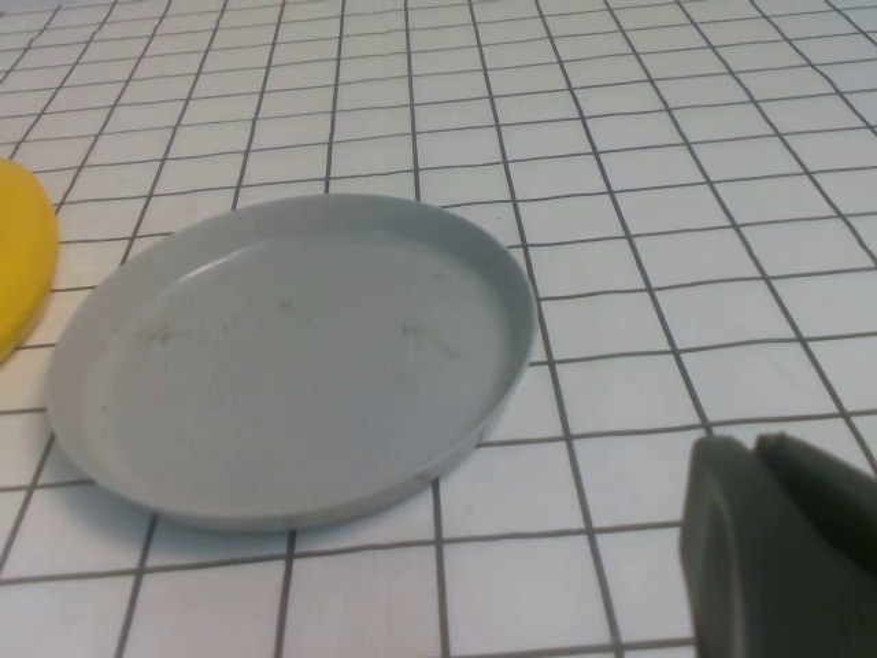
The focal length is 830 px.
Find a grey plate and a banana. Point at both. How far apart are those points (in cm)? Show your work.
Grey plate: at (295, 350), depth ≈ 33.9 cm
Banana: at (21, 262), depth ≈ 35.6 cm
Difference in the image plane ≈ 12.4 cm
Depth difference = 35.6 - 33.9 = 1.7 cm
Total distance = √(difference in the image plane² + depth difference²) = √(12.4² + 1.7²) = 12.5 cm
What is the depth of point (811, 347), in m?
0.315
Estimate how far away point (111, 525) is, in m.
0.285
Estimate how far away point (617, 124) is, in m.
0.461
